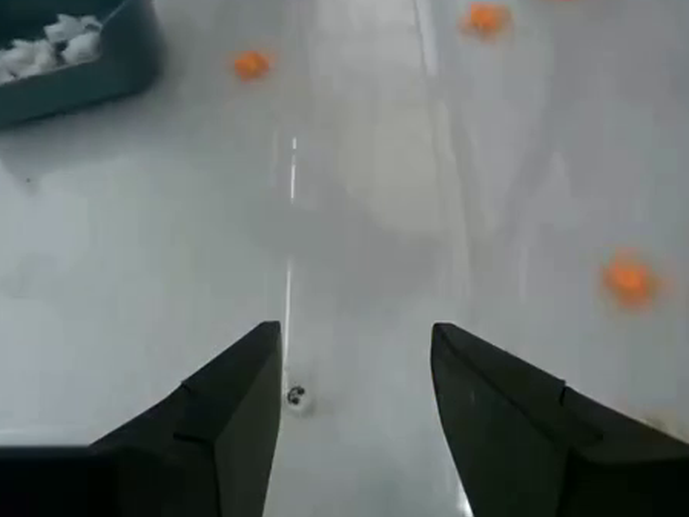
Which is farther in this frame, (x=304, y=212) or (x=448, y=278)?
(x=304, y=212)

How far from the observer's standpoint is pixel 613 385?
209 mm

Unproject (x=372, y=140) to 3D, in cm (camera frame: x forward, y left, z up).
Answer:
(27.8, -1.5, 6.6)

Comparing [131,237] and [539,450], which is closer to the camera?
[539,450]

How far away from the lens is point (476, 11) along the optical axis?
1.049 feet

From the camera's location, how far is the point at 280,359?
0.310 ft

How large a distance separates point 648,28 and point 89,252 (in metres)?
0.345

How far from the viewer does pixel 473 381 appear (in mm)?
84

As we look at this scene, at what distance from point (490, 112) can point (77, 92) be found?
245 mm

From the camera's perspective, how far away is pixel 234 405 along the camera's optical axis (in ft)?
0.219

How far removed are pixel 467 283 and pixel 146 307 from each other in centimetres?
15.6

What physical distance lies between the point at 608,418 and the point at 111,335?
225mm

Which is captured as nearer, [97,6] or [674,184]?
[674,184]

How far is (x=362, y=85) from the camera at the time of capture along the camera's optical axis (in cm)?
29.8

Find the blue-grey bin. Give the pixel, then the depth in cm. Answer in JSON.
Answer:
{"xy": [17, 46], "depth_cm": 31.6}

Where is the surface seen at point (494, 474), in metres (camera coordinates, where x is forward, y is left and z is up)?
(0.078, -0.023, -0.034)

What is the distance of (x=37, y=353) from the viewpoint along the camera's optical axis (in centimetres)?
23.4

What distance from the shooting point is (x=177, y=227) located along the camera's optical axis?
0.262 metres
